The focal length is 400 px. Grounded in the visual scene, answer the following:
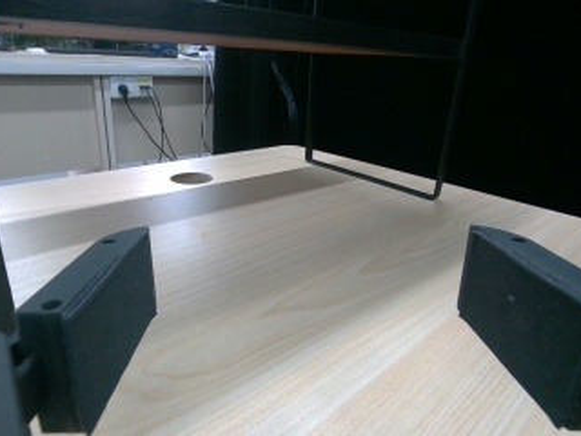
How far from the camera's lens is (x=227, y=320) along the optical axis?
229 millimetres

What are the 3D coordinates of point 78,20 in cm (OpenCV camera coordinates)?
(-8.9, -8.3, 16.2)

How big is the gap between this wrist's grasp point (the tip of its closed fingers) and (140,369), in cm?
12.5

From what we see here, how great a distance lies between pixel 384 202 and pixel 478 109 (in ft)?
1.97

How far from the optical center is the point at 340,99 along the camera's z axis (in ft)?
4.04

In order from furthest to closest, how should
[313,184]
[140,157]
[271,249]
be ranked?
1. [140,157]
2. [313,184]
3. [271,249]

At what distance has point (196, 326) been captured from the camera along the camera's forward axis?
22.2 cm

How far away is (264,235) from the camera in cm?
35.0

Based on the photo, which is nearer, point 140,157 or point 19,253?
point 19,253

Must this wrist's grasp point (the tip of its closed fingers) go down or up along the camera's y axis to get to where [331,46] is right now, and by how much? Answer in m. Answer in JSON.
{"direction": "up", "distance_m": 0.138}

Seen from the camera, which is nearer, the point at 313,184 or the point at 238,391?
the point at 238,391

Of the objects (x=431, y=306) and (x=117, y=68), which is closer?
(x=431, y=306)

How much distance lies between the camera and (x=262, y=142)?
1.53 metres

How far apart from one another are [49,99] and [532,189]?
1420mm

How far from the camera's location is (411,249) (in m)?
0.34

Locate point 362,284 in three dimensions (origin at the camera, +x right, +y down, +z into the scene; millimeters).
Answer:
(50, 47, 279)

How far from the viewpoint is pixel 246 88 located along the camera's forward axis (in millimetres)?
1533

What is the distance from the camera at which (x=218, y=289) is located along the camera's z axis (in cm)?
25.9

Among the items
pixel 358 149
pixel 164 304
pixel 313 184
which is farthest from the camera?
pixel 358 149

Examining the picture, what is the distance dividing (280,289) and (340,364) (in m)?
0.08

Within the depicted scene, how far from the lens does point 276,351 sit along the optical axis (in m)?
0.21

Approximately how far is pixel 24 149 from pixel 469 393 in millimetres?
1477

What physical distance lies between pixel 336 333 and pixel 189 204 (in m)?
0.24

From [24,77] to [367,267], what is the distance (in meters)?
1.36

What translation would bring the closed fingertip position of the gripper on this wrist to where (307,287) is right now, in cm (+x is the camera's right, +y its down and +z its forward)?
(0.6, 4.0, 15.5)

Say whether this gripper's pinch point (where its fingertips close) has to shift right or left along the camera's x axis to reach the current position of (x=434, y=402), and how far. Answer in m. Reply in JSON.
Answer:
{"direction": "right", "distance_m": 0.061}

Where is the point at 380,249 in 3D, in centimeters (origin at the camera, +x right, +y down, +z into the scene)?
(7.5, 2.7, 33.4)
